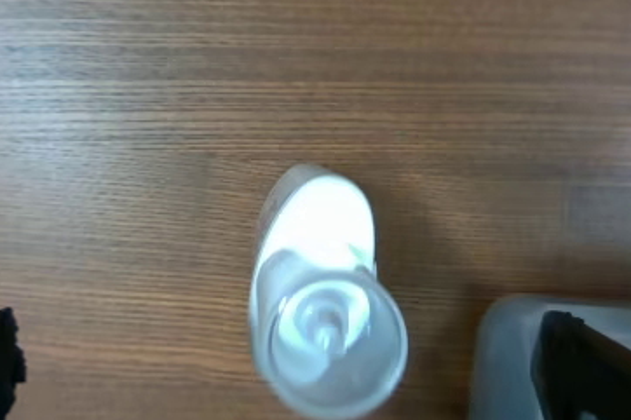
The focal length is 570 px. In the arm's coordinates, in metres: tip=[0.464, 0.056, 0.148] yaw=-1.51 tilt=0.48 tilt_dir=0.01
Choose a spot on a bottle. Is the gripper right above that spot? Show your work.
Bottle: pixel (323, 311)
Going straight down, the gripper lands at: (273, 303)
Offset right in the image: about 0.011 m
Offset up in the image: about -0.002 m
Image right, in the arm's axes = (cos(yaw), sin(yaw)) = (cos(-1.51), sin(-1.51)) = (0.061, -0.998)
Image up, in the arm's axes = (-sin(yaw), cos(yaw)) = (0.998, 0.061)
Move = offset right * image right + offset up * image up = 0.011 * (0.061, -0.998) + (-0.002) * (0.998, 0.061) = (-0.001, -0.011) m
Goal = tip + move = (0.464, 0.056) + (-0.001, -0.011) = (0.463, 0.045) m
Length of the move = sqrt((-0.001)^2 + (-0.011)^2) = 0.011 m
Lined up (within 0.02 m)? 0.011 < 0.02, so yes
